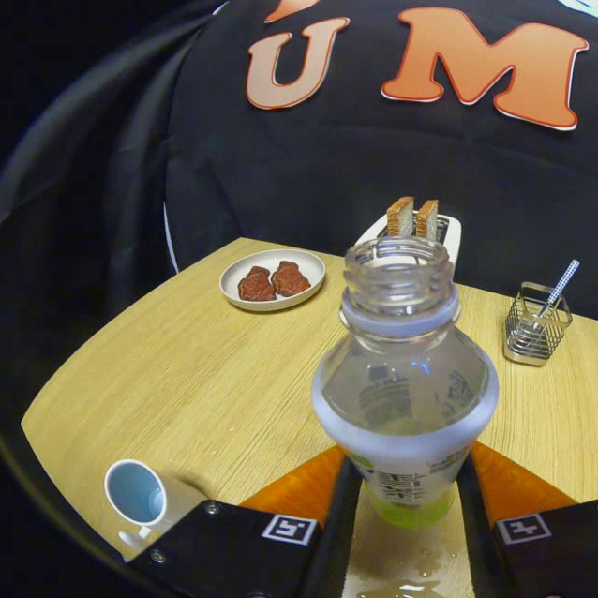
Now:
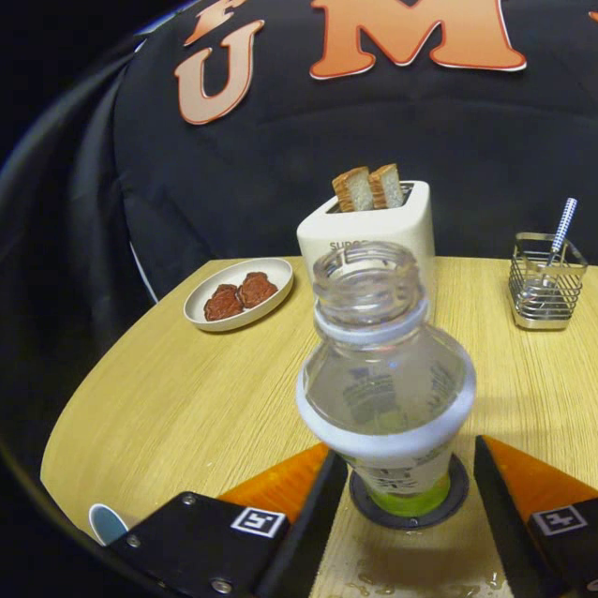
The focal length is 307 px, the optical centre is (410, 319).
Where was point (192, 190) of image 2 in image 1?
[239, 169]
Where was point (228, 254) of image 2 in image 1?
[257, 235]
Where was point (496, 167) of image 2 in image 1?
[522, 217]
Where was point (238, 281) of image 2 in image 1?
[272, 267]
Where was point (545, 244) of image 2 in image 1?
[544, 294]
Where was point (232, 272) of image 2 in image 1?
[267, 256]
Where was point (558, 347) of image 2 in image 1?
[533, 380]
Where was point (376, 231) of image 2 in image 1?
hidden
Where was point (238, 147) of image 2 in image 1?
[296, 142]
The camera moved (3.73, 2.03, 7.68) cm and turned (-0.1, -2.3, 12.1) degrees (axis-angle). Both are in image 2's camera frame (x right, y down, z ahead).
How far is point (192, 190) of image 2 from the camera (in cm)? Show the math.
Same point in image 1: (239, 169)
Lens distortion: too large to triangulate
Estimated depth ≈ 53.0 cm
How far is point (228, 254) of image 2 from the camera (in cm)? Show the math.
Same point in image 1: (257, 235)
Lens distortion: too large to triangulate
Estimated depth ≈ 65.3 cm
